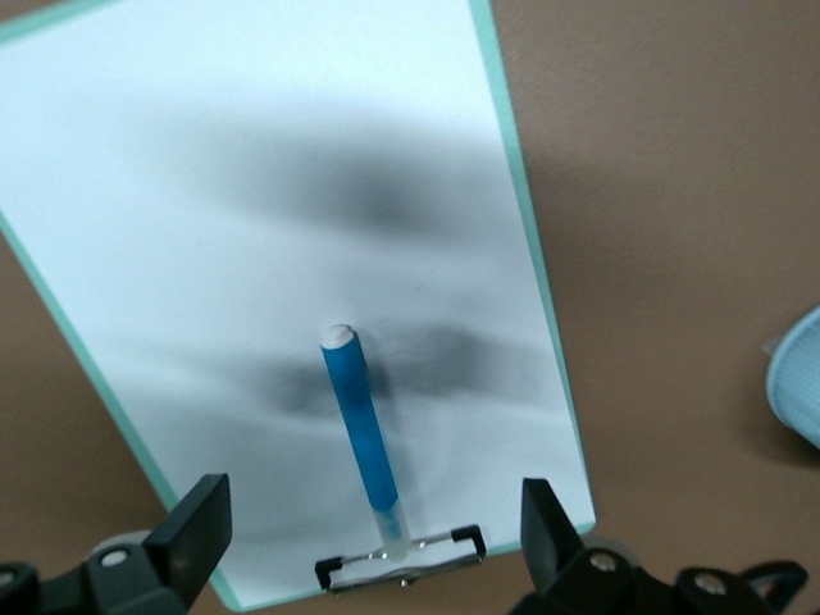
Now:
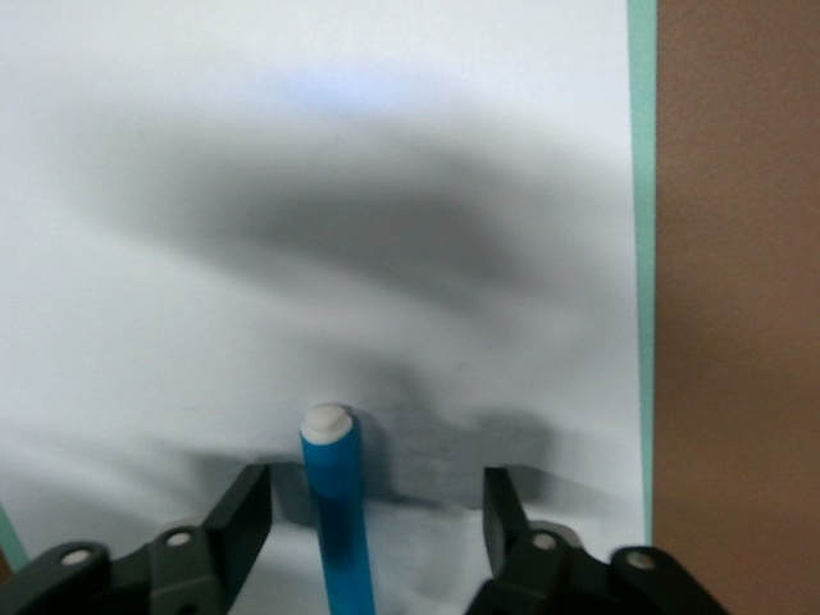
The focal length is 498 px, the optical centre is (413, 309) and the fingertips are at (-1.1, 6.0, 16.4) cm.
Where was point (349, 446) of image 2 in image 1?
[353, 351]
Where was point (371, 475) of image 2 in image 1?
[372, 370]
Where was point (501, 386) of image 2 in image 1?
[447, 300]
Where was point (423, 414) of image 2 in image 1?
[399, 324]
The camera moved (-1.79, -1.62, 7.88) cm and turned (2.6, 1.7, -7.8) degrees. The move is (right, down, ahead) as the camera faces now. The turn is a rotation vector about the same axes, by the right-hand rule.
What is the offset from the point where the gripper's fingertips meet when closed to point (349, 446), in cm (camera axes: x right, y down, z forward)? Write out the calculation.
In image 1: (353, 351)
Lens distortion: small
Corrected for the turn = (353, 351) rotated by (-2.6, -1.7, 7.8) degrees = (331, 364)
Disparity in y = 364 - 446 = -82 px
Pixels from centre = 364 - 309 = 55 px
Depth = (focal length * move down - pixels from centre * move ahead) / disparity = (498 * (-1.62) - 55 * 7.88) / (-82) = (-806.76 - 433.4) / (-82) = -1240.16 / (-82) = 15.1 cm
Right of the camera = (x - centre x) * depth / focal length = (349 - 413) * 15.1 / 498 = -1.9 cm
Down from the camera = (y - centre y) * depth / focal length = (446 - 309) * 15.1 / 498 = 4.2 cm
From the fingertips = (right, down, depth) - fingertips = (-1.9, 4.2, 15.1) - (-1.1, 6.0, 16.4) = (-0.8, -1.8, -1.3) cm
Between the fingers? no
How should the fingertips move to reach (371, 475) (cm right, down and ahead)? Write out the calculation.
In image 1: (372, 370)
Lens distortion: small
Corrected for the turn = (372, 370) rotated by (-2.6, -1.7, 7.8) degrees = (347, 386)
Disparity in y = 386 - 475 = -89 px
Pixels from centre = 386 - 309 = 77 px
Depth = (focal length * move down - pixels from centre * move ahead) / disparity = (498 * (-1.62) - 77 * 7.88) / (-89) = (-806.76 - 606.76) / (-89) = -1413.52 / (-89) = 15.9 cm
Right of the camera = (x - centre x) * depth / focal length = (371 - 413) * 15.9 / 498 = -1.3 cm
Down from the camera = (y - centre y) * depth / focal length = (475 - 309) * 15.9 / 498 = 5.3 cm
From the fingertips = (right, down, depth) - fingertips = (-1.3, 5.3, 15.9) - (-1.1, 6.0, 16.4) = (-0.2, -0.7, -0.5) cm
Between the fingers? yes
